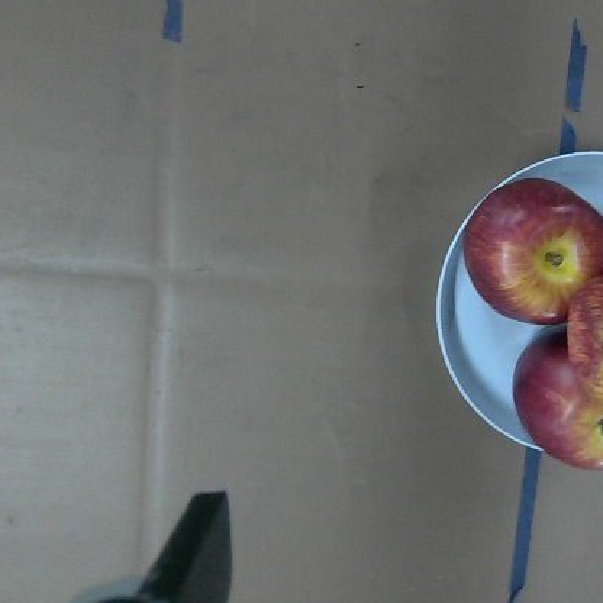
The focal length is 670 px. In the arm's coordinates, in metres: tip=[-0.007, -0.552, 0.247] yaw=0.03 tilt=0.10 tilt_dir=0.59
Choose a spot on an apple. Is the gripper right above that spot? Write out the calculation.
Apple: pixel (538, 241)
Spot straight below the gripper: (369, 339)
Offset right in the image ≈ 0.082 m
Offset up in the image ≈ 0.059 m
Image right, in the arm's axes = (cos(yaw), sin(yaw)) = (cos(0.03), sin(0.03)) = (1.000, 0.030)
Image up, in the arm's axes = (-sin(yaw), cos(yaw)) = (-0.030, 1.000)
Move = offset right * image right + offset up * image up = 0.082 * (1.000, 0.030) + 0.059 * (-0.030, 1.000) = (0.080, 0.061) m
Goal = tip + move = (-0.007, -0.552) + (0.080, 0.061) = (0.073, -0.491) m
Distance to move = sqrt(0.080^2 + 0.061^2) = 0.101 m
Lined up (within 0.02 m)? 0.101 >= 0.02, so no
